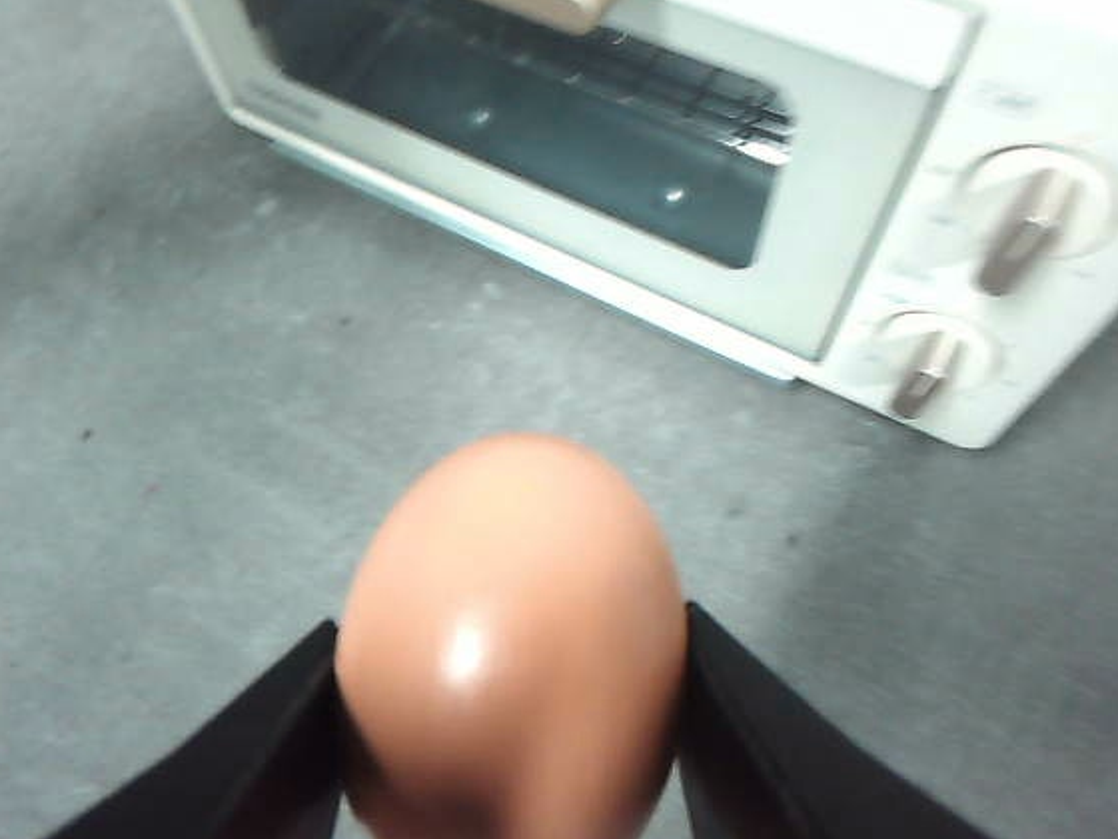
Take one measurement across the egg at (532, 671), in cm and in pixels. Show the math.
True span ≈ 3.8 cm
Endpoints: (336, 671), (681, 671)
Apparent span = 681 − 336 = 345 px
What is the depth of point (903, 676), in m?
0.327
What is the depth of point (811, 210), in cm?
27.8
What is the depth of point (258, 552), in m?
0.369
